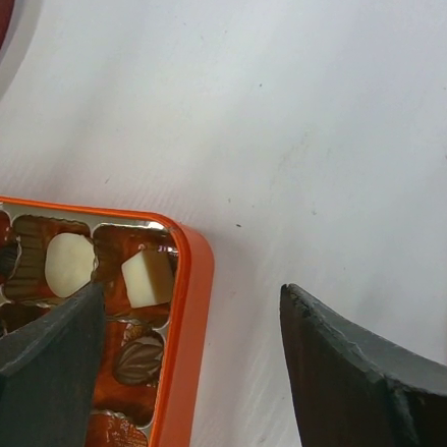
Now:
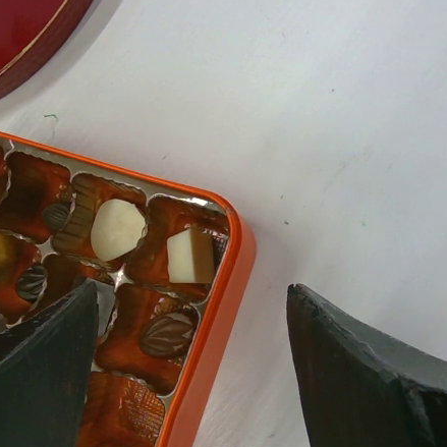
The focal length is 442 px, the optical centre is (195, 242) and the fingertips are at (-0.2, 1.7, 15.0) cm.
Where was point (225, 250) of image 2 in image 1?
[178, 266]
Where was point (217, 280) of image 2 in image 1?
[174, 298]
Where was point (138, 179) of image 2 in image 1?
[79, 212]
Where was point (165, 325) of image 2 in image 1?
[136, 351]
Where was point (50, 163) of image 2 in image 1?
out of view
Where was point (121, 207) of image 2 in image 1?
[71, 240]
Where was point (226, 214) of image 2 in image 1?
[170, 232]
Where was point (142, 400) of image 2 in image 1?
[128, 430]
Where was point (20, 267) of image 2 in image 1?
out of view
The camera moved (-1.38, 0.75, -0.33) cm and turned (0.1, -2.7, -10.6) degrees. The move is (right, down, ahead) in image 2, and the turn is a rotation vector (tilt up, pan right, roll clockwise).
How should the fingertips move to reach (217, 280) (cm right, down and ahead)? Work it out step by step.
In image 1: (174, 298)
Lens distortion: small
With the camera's turn undone = (174, 298) rotated by (-0.1, 2.7, 10.6) degrees = (185, 296)
Parallax in x = 185 - 217 = -32 px
Pixels from centre = 185 - 195 = -10 px
Depth = (focal length * move right - pixels from centre * move ahead) / parallax = (442 * (-1.38) - (-10) * (-0.33)) / (-32) = (-609.96 - 3.3) / (-32) = -613.26 / (-32) = 19.2 cm
Right of the camera = (x - centre x) * depth / focal length = (217 - 195) * 19.2 / 442 = 1.0 cm
Down from the camera = (y - centre y) * depth / focal length = (280 - 242) * 19.2 / 442 = 1.7 cm
From the fingertips = (right, down, depth) - fingertips = (1.0, 1.7, 19.2) - (-0.2, 1.7, 15.0) = (1.2, 0.0, 4.2) cm
Would closing now pinch that exact spot? no
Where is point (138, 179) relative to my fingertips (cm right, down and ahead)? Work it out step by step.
In image 1: (79, 212)
Lens distortion: small
With the camera's turn undone = (79, 212) rotated by (-0.1, 2.7, 10.6) degrees = (108, 194)
Parallax in x = 108 - 138 = -30 px
Pixels from centre = 108 - 195 = -87 px
Depth = (focal length * move right - pixels from centre * move ahead) / parallax = (442 * (-1.38) - (-87) * (-0.33)) / (-30) = (-609.96 - 28.71) / (-30) = -638.67 / (-30) = 21.3 cm
Right of the camera = (x - centre x) * depth / focal length = (138 - 195) * 21.3 / 442 = -2.7 cm
Down from the camera = (y - centre y) * depth / focal length = (179 - 242) * 21.3 / 442 = -3.0 cm
From the fingertips = (right, down, depth) - fingertips = (-2.7, -3.0, 21.3) - (-0.2, 1.7, 15.0) = (-2.5, -4.7, 6.3) cm
Would closing now pinch that exact spot? no
